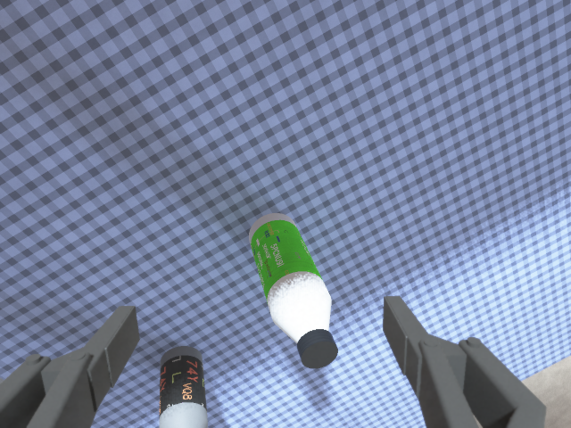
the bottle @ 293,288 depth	35cm
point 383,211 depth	49cm
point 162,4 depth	33cm
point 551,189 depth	54cm
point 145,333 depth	50cm
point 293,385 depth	61cm
